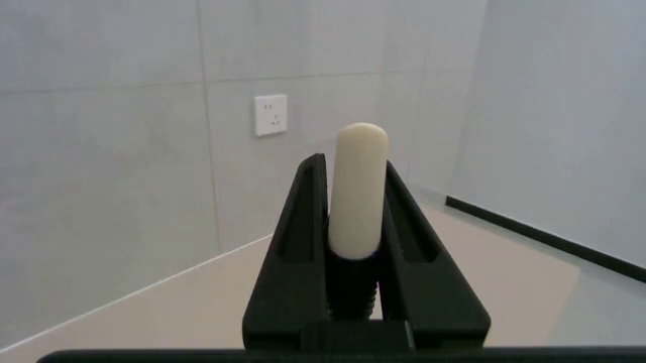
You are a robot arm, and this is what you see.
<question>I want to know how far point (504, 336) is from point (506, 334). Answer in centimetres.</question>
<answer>The distance is about 0.8cm.</answer>
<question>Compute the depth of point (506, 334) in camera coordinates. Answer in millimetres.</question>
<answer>Approximately 627mm.</answer>
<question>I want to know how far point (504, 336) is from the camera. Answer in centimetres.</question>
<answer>It's about 62.3cm away.</answer>
